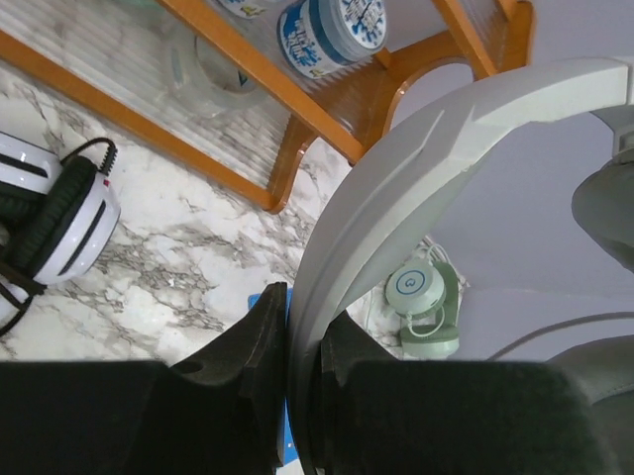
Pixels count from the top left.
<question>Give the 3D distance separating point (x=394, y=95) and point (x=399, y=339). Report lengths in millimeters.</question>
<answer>469 mm.</answer>
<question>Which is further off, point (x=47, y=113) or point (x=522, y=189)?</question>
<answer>Point (x=522, y=189).</answer>
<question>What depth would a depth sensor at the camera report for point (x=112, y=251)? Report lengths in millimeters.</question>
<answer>381 mm.</answer>
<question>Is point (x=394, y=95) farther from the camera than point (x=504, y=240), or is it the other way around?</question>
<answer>Point (x=504, y=240).</answer>
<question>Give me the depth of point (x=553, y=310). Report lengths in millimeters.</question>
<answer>814 mm.</answer>
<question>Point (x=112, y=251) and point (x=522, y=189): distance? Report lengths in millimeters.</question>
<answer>558 mm.</answer>
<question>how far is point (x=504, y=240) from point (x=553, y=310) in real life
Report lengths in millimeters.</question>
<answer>225 mm.</answer>
